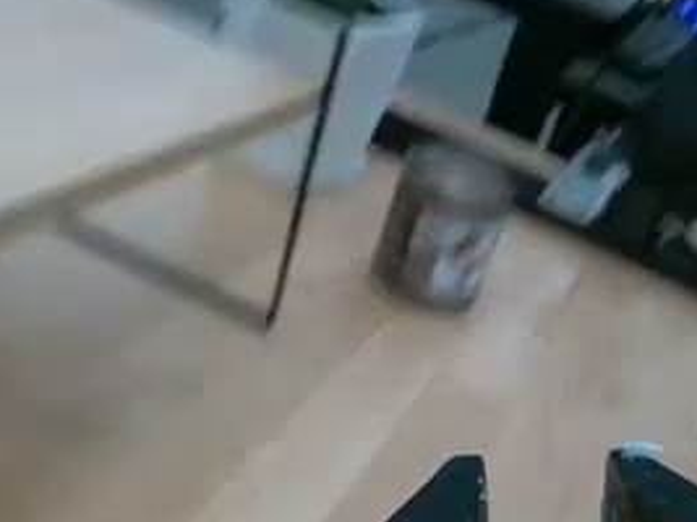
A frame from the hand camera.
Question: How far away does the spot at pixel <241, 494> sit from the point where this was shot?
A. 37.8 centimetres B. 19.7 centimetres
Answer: A

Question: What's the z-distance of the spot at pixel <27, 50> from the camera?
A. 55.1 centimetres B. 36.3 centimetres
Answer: B

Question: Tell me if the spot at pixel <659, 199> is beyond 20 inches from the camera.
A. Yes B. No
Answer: A

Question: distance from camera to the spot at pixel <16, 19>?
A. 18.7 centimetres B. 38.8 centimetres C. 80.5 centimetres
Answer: B

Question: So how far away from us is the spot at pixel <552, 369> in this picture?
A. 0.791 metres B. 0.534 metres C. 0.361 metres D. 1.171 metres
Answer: B

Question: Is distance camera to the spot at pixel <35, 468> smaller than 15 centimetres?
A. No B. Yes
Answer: A

